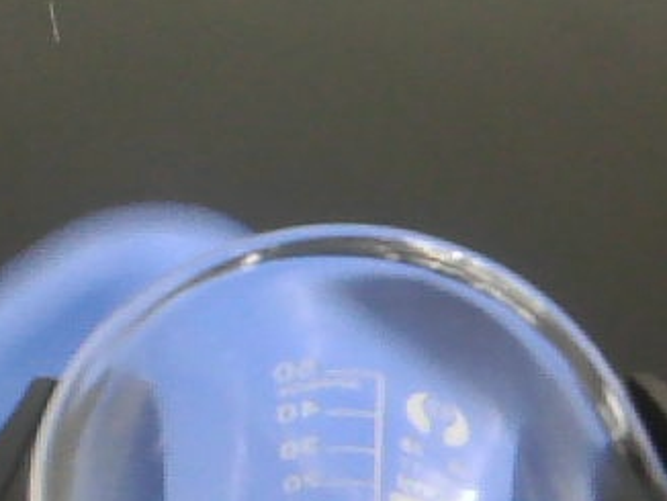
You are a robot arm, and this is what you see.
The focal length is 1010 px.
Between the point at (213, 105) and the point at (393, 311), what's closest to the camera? the point at (393, 311)
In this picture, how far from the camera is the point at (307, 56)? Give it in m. approximately 0.411 meters
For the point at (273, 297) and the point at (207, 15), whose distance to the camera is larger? the point at (207, 15)
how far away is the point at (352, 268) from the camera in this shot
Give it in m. approximately 0.111 meters
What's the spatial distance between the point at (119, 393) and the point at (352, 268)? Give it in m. approximately 0.028 meters
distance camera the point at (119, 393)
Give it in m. approximately 0.104 meters
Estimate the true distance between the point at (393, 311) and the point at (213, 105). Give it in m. approximately 0.288 meters
